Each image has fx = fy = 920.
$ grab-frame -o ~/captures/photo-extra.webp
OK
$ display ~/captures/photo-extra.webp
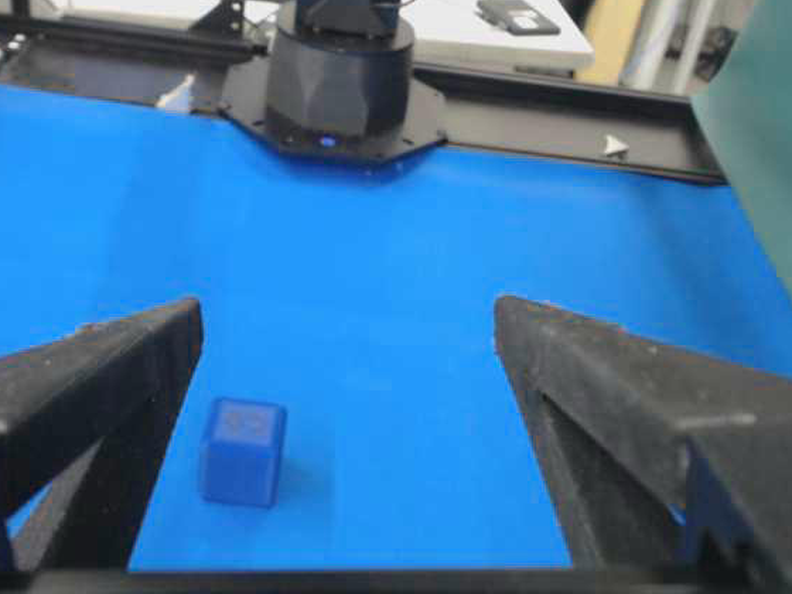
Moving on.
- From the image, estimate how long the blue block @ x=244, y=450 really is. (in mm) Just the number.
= 55
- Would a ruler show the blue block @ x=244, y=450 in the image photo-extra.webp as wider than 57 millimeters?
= no
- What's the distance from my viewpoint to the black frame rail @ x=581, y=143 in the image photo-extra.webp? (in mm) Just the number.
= 869
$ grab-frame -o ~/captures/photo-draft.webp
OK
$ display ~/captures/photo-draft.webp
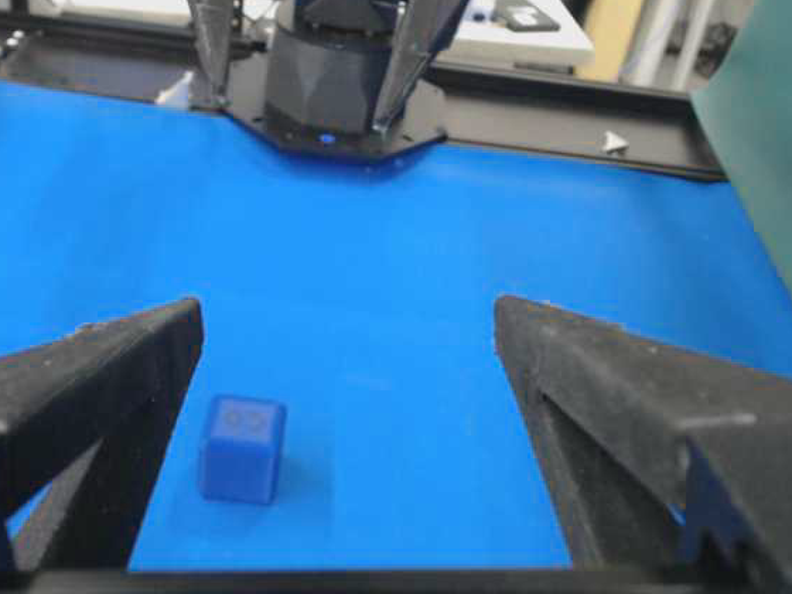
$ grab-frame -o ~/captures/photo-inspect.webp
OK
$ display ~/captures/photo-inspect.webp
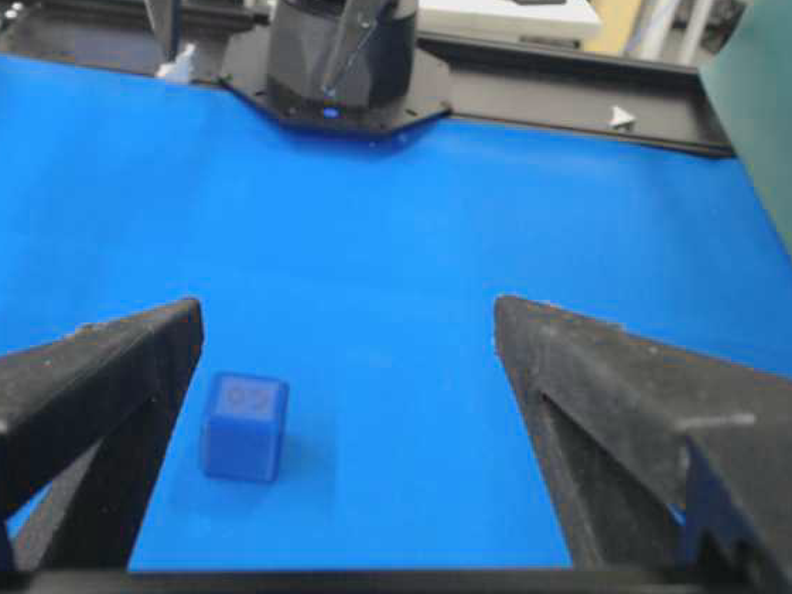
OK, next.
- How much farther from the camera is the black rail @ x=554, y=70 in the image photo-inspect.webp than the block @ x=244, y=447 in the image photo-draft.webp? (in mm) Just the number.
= 471
